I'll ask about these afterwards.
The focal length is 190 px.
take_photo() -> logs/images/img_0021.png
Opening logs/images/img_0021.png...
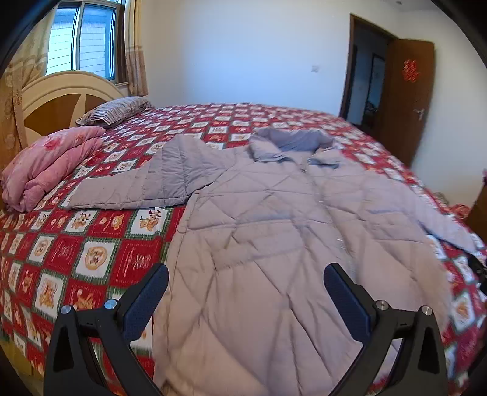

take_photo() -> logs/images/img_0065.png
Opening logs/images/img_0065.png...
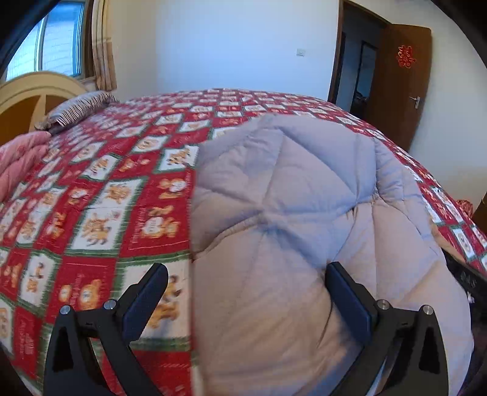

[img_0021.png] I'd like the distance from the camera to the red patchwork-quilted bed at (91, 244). 0.260 metres.
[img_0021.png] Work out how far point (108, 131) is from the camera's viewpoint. 0.830 metres.
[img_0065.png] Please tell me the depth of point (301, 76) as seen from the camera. 1.620 metres.
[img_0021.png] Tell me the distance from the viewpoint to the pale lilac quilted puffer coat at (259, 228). 0.276 metres.
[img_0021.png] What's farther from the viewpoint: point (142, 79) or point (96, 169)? Point (142, 79).
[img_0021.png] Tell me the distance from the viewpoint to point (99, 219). 0.309 metres.
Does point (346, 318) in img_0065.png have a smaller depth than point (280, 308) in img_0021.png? Yes.
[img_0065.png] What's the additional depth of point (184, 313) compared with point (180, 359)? 0.027 metres.
